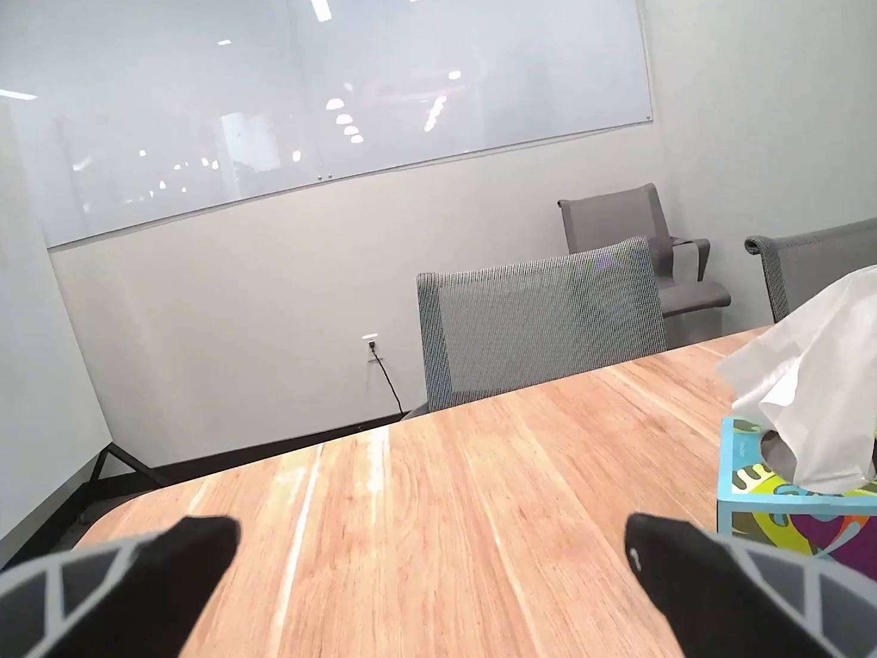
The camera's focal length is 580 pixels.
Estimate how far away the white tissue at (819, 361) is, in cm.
30.0
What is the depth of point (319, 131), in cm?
233.5
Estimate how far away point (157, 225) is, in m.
2.359
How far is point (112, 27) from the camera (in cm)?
215.0
